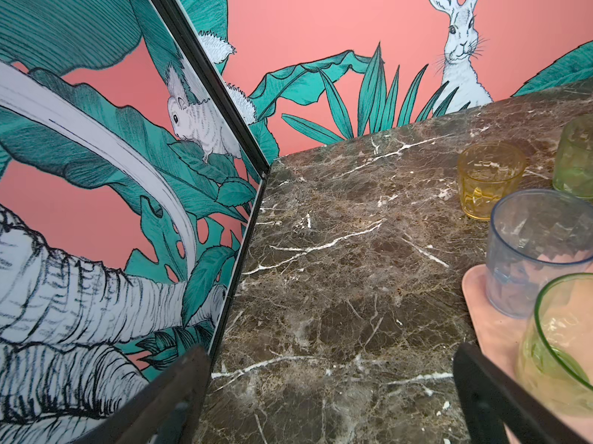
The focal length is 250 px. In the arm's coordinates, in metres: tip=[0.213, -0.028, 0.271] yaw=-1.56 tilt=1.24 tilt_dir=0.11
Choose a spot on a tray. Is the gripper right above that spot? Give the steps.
Tray: at (497, 330)
Spot straight below the gripper: (392, 432)
Error right in the picture ≈ 0.144 m
Error up in the picture ≈ 0.085 m
Picture right, in the arm's axes = (cos(yaw), sin(yaw)) = (cos(-1.56), sin(-1.56)) = (0.011, -1.000)
Picture up, in the arm's axes = (-sin(yaw), cos(yaw)) = (1.000, 0.011)
Move = error right * picture right + error up * picture up = 0.144 * (0.011, -1.000) + 0.085 * (1.000, 0.011) = (0.087, -0.143) m
Target = tip + move = (0.213, -0.028) + (0.087, -0.143) = (0.300, -0.171) m
Distance to move = sqrt(0.087^2 + (-0.143)^2) = 0.167 m
Lined up (within 0.02 m)? 0.167 >= 0.02, so no
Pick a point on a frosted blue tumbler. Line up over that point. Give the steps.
Frosted blue tumbler: at (570, 235)
Spot straight below the gripper: (392, 432)
Error right in the picture ≈ 0.202 m
Error up in the picture ≈ 0.121 m
Picture right, in the arm's axes = (cos(yaw), sin(yaw)) = (cos(-1.56), sin(-1.56)) = (0.011, -1.000)
Picture up, in the arm's axes = (-sin(yaw), cos(yaw)) = (1.000, 0.011)
Move = error right * picture right + error up * picture up = 0.202 * (0.011, -1.000) + 0.121 * (1.000, 0.011) = (0.123, -0.201) m
Target = tip + move = (0.213, -0.028) + (0.123, -0.201) = (0.336, -0.229) m
Distance to move = sqrt(0.123^2 + (-0.201)^2) = 0.236 m
Lined up before moving (within 0.02 m)? 0.236 >= 0.02, so no
